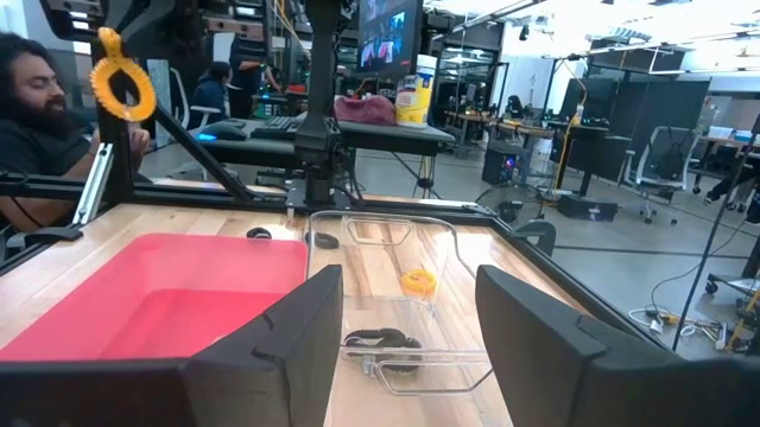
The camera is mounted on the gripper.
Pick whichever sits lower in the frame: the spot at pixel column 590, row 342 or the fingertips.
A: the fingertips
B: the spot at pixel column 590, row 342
B
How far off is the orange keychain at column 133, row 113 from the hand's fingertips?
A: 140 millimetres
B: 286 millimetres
B
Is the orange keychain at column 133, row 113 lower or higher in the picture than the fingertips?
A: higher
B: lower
A
